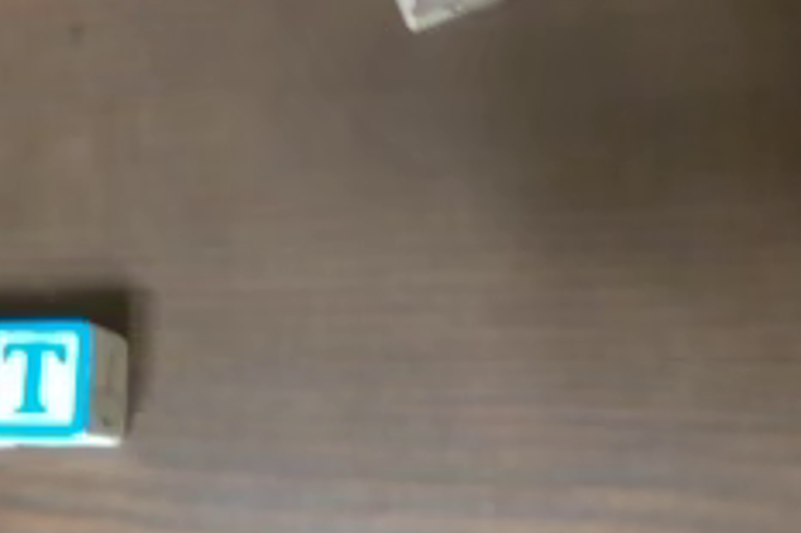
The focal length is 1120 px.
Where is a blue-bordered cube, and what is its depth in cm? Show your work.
Pixel: (53, 362)
Opposite edges: (51, 321), (51, 441)
Apparent span = 441 - 321 = 120 px
Actual span ~ 3.1 cm
Depth = focal length * actual span / apparent span = 1120 * 3.1 / 120 = 28.9 cm
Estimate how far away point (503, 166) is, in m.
0.309
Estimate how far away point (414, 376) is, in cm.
30.2
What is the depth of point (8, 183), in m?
0.328
